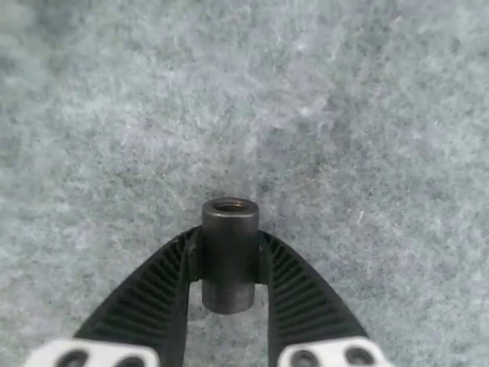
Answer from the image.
From the image, the width of the dark cylindrical sleeve is estimated at 0.018 m.
The true length of the dark cylindrical sleeve, not its pixel size, is 0.039 m.
